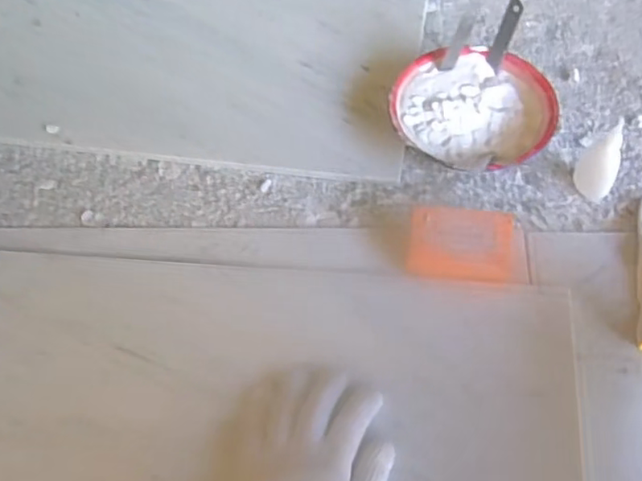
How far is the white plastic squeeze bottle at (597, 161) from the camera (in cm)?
55.7
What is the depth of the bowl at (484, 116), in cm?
61.0
